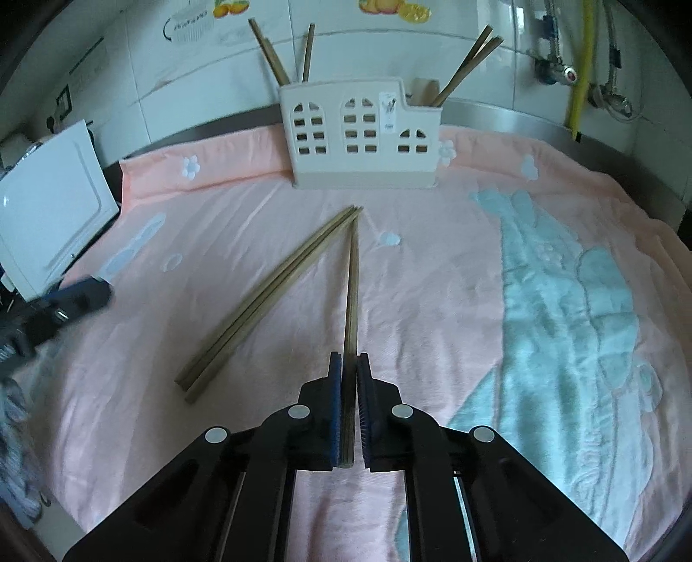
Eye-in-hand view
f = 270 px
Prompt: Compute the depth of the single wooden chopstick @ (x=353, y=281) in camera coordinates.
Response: 19.1 centimeters

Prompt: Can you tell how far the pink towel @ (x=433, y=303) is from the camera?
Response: 18.2 centimeters

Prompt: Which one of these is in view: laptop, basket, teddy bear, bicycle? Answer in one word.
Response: Basket

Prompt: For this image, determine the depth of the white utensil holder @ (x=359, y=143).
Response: 27.8 centimeters

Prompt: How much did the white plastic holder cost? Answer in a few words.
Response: Can't tell from the photo.

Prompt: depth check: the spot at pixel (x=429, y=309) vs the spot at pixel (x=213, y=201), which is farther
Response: The spot at pixel (x=213, y=201)

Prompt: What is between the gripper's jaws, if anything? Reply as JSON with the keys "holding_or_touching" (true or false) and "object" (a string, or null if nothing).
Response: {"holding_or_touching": true, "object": "thin wooden stick"}

